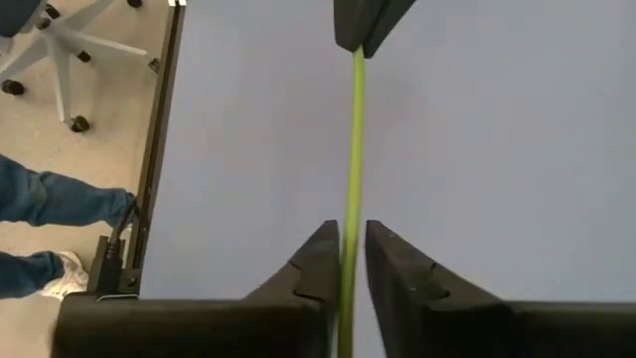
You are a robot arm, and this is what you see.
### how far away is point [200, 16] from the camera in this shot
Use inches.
It's about 13.5 inches away.

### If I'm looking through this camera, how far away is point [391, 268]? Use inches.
Its depth is about 3.0 inches.

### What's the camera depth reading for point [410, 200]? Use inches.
10.5 inches.

